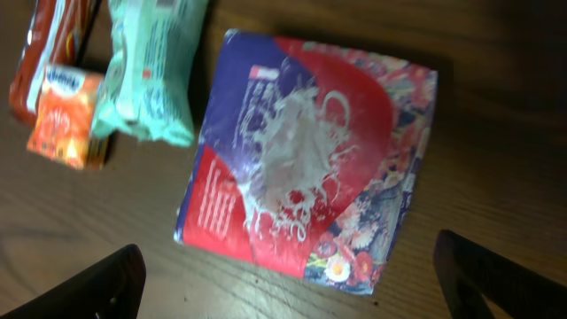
Give the horizontal offset in the image from the fingertips to the pink-and-purple packet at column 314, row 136. In centimeters, please.

1.7 to the right

In the approach direction, what's the distance between the fingertips and the pink-and-purple packet in centimeters? Leave out the unit.

6.9

Should the gripper go up or down in the onboard camera view so it's aimed squarely at the pink-and-purple packet?

up

